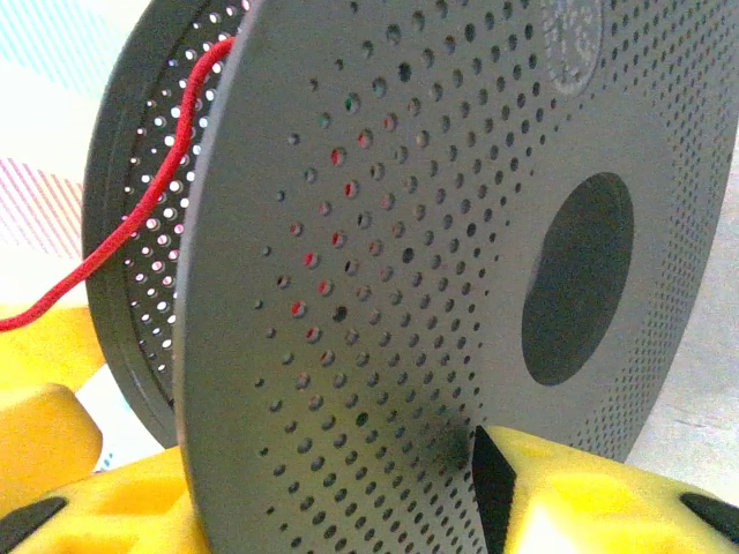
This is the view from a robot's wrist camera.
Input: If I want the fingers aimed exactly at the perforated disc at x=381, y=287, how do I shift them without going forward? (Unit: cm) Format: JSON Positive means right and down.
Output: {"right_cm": 0.1, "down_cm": -4.0}
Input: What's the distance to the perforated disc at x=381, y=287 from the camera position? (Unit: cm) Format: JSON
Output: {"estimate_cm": 7.1}
